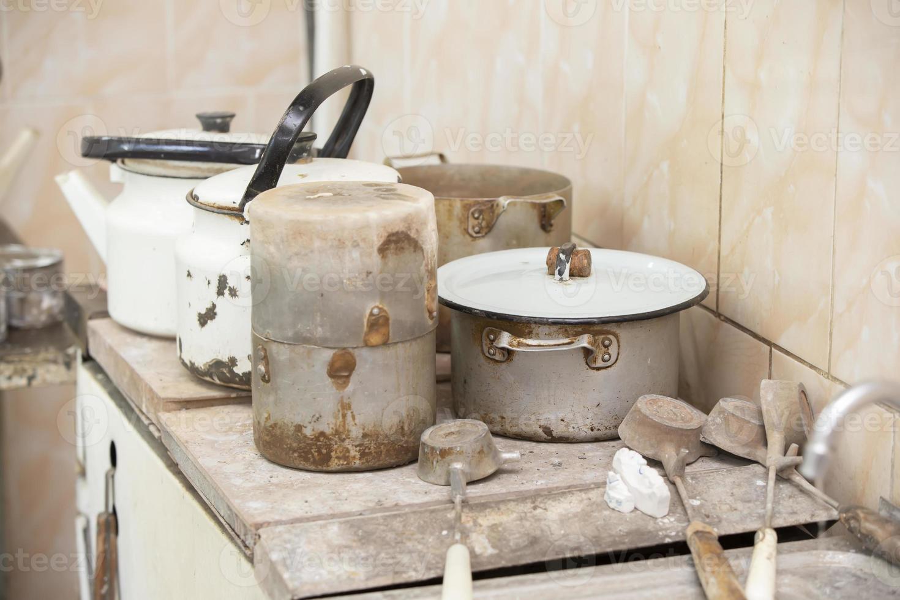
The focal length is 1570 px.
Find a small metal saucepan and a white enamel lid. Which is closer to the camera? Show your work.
Small metal saucepan: pixel (490, 210), depth: about 154.7 cm
White enamel lid: pixel (575, 296), depth: about 137.9 cm
Compare the depths: 137.9 < 154.7
Answer: white enamel lid
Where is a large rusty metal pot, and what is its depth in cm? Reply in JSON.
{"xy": [344, 322], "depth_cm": 127.7}
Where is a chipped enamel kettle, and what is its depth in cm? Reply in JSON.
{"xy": [229, 230], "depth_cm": 143.6}
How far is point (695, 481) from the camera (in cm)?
130.0
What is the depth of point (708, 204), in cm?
150.6
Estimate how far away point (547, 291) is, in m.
1.392
